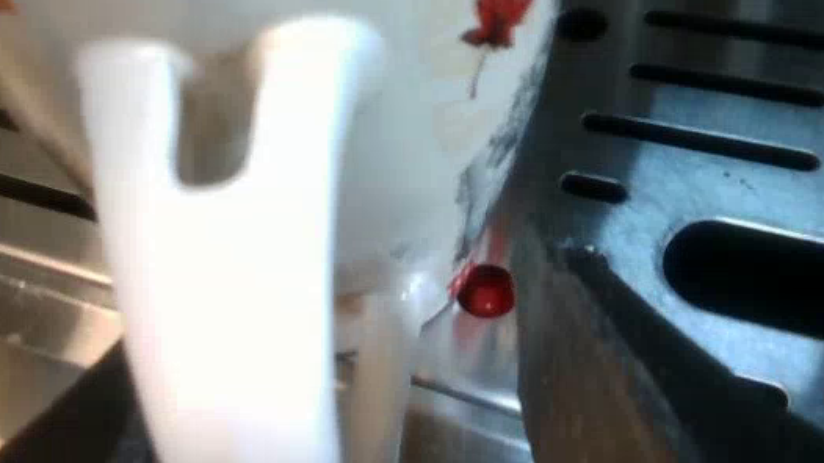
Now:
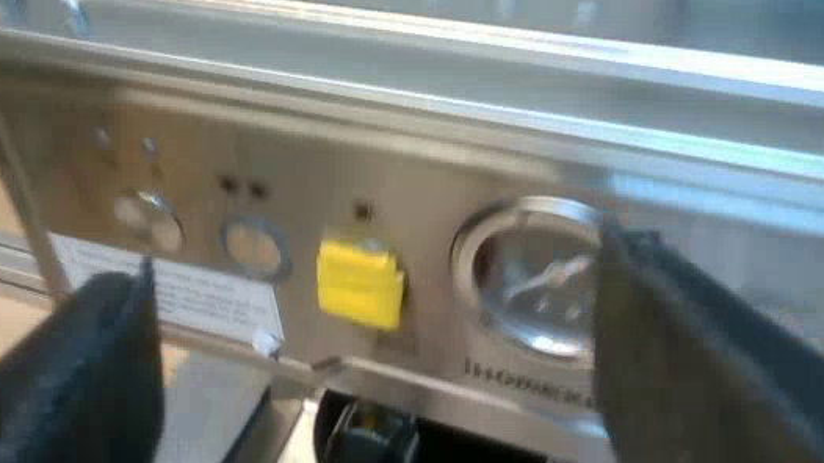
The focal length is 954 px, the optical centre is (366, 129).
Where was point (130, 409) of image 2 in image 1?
on the gripper
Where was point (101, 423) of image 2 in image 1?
on the gripper
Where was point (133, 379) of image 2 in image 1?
on the gripper
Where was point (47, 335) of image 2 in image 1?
on the gripper
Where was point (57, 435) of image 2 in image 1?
on the gripper
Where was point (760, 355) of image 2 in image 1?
on the gripper
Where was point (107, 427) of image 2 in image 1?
on the gripper
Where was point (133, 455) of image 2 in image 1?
on the gripper
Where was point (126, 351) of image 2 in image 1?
on the gripper
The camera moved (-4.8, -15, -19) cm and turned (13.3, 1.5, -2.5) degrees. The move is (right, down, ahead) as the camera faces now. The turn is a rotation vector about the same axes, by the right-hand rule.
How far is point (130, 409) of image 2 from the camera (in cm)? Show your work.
Match in image 1: it moves with the camera, so can't triangulate
Estimated depth ≈ 10.2 cm
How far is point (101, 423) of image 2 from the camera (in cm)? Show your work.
Match in image 1: it moves with the camera, so can't triangulate
Estimated depth ≈ 9.3 cm
